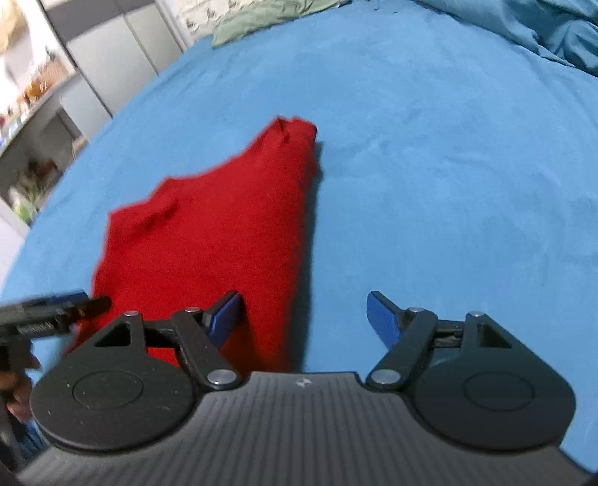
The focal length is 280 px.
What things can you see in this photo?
A red cloth-like item on a blue sheet, a black gripper, part of another gripper held by a hand, a cluttered shelf and a grey cabinet.

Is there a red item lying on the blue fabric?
Yes, a red item is lying on the blue fabric.

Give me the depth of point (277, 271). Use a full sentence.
From the lens, point (277, 271) is about 6.5 inches away.

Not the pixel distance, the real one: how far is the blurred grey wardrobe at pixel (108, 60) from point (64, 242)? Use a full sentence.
Between the blurred grey wardrobe at pixel (108, 60) and point (64, 242), the distance is 46.7 inches.

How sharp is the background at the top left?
Blurry and out of focus.

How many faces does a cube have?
Six faces.

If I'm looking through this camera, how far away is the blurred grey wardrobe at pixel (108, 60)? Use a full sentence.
From the lens, the blurred grey wardrobe at pixel (108, 60) is about 35.4 inches away.

